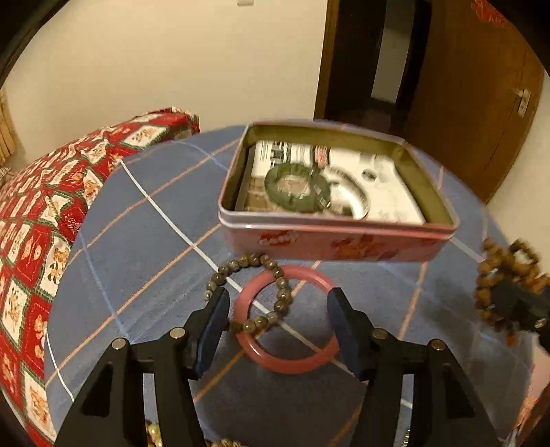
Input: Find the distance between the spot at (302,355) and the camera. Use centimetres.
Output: About 12.1 centimetres.
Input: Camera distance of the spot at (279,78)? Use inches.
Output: About 38.4 inches.
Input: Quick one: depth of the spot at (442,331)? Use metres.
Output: About 0.123 metres.
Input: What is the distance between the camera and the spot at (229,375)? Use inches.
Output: About 4.4 inches.
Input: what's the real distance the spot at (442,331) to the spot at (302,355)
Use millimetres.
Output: About 122 millimetres.
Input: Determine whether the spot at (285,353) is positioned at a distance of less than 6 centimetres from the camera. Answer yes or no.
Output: No.
